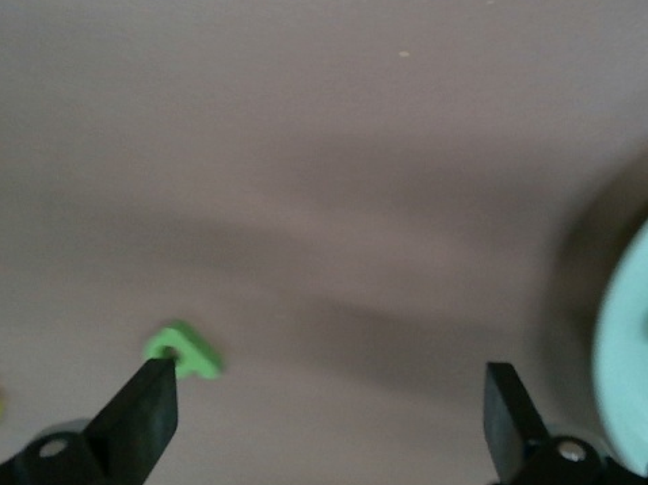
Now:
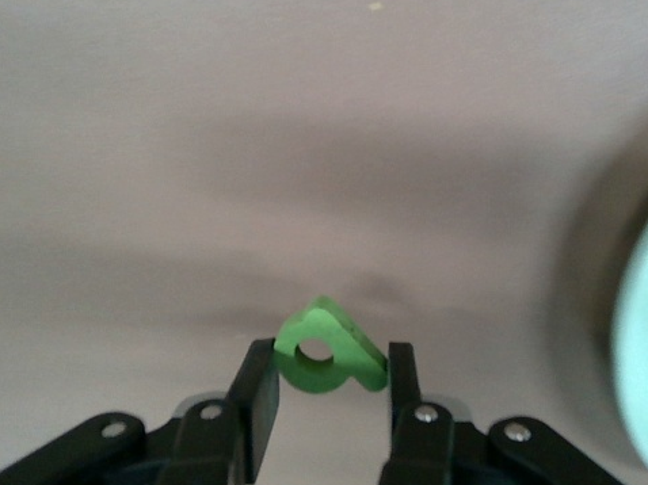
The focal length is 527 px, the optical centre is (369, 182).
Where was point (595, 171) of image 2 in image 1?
[587, 198]
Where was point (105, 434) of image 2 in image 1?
on the gripper
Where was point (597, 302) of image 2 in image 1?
[586, 312]
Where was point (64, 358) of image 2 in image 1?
[135, 327]
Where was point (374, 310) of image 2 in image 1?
[391, 305]
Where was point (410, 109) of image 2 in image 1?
[428, 138]
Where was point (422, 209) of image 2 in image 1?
[435, 222]
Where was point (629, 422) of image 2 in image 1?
[606, 416]
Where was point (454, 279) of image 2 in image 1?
[461, 283]
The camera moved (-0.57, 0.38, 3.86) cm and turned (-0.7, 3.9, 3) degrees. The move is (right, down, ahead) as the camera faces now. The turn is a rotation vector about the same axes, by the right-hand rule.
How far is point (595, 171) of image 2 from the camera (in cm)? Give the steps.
Same point in image 1: (587, 198)
Lens distortion: small
Corrected for the turn = (587, 198) rotated by (0.7, -3.9, -3) degrees = (546, 181)
Parallax in x = 546 - 595 = -49 px
Pixels from centre = 546 - 369 = 177 px
Depth = (focal length × move right - pixels from centre × move ahead) / parallax = (527 × (-0.57) - 177 × 3.86) / (-49) = (-300.39 - 683.22) / (-49) = -983.61 / (-49) = 20.1 cm
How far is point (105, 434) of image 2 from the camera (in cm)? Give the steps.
Same point in image 1: it moves with the camera, so can't triangulate
Depth by eye ≈ 10.6 cm
